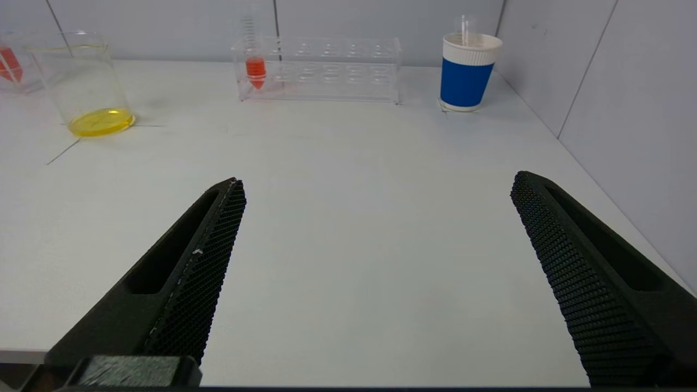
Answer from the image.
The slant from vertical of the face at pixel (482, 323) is 90 degrees.
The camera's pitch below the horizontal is 38 degrees.
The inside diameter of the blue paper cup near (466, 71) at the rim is 6cm.
